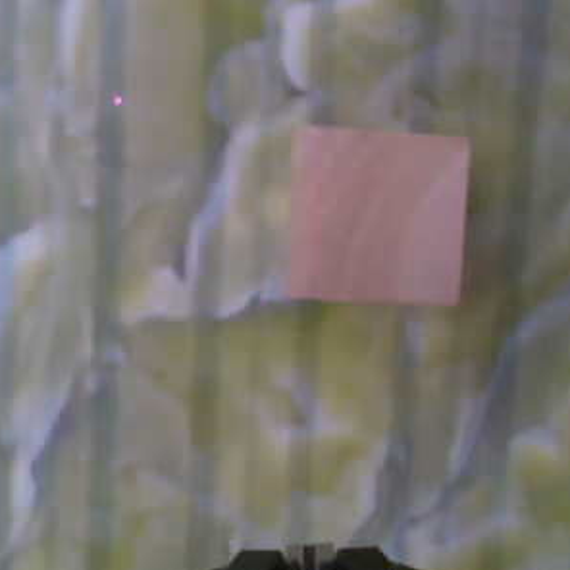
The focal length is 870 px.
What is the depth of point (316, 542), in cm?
35.7
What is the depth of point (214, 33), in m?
0.331
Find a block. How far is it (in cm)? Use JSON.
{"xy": [380, 181], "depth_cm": 24.1}
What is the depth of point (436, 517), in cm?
35.7
